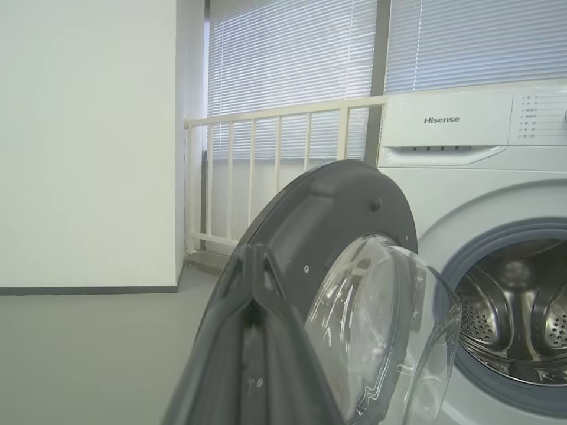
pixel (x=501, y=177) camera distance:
51 centimetres.
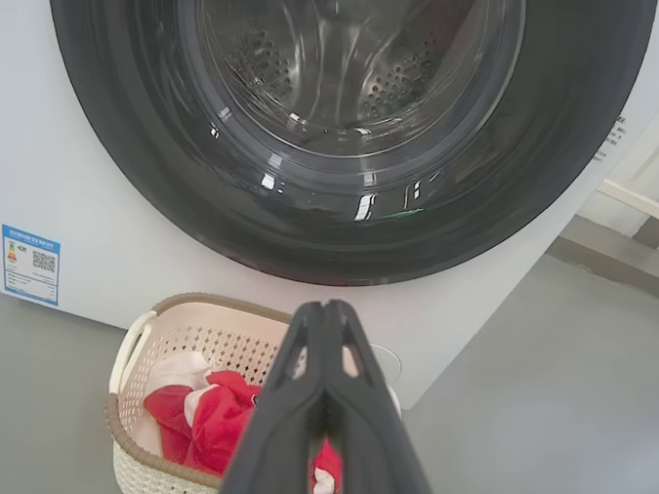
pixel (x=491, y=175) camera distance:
46 centimetres.
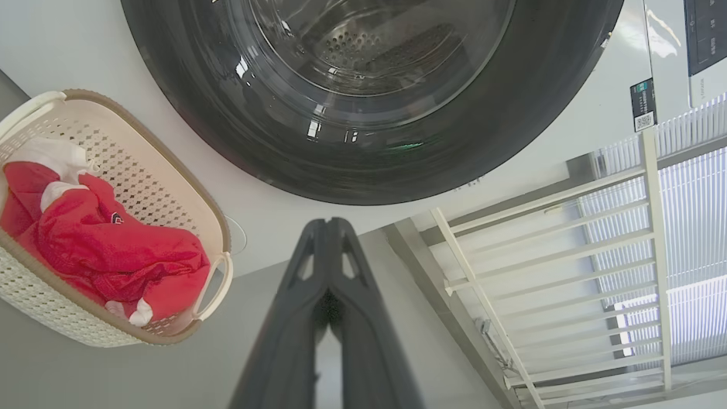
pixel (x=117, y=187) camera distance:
52 centimetres.
